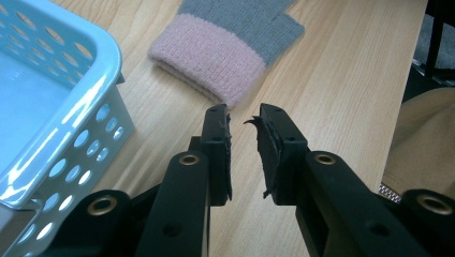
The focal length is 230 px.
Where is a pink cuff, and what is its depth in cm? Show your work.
Pixel: (197, 50)
Edges: (165, 29), (252, 86)
Apparent size = sqrt((252 - 165)^2 + (86 - 29)^2) = 104 px
Physical size: about 7.9 cm
Distance from the camera = focal length * physical size / apparent size = 230 * 7.9 / 104 = 17.5 cm
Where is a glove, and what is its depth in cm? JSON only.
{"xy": [224, 38], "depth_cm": 18.2}
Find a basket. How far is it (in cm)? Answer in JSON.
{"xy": [67, 127], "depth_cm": 7.7}
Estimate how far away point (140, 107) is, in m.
0.170
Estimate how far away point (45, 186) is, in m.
0.096
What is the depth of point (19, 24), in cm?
11.0
